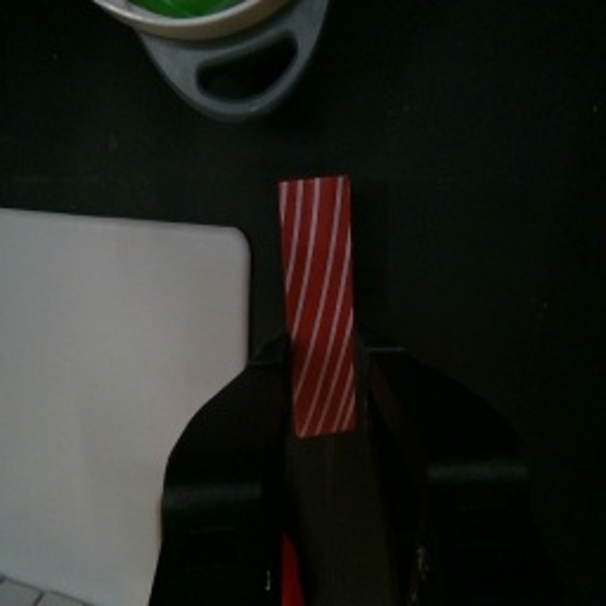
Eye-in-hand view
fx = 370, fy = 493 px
Query: Estimate the extra distance from the camera to the spot at pixel 91,218 compared with the salmon at pixel 316,285. I need it in mm. A rough figure will do.
Result: 28
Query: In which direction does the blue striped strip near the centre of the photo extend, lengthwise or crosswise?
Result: The striped strip is red rather than blue, and it extends lengthwise from top to bottom.
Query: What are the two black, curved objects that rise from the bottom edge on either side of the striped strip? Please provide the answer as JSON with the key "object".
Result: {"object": "gripper jaws"}
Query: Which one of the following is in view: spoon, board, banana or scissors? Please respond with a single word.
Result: Board
Query: Work out how far the spot at pixel 391,119 is from the salmon at pixel 316,285. I need it in mm. A rough figure will do.
Result: 54
Query: Depth estimate for the white board at pixel 119,379, please. I need it in mm. A rough figure will do.
Result: 160
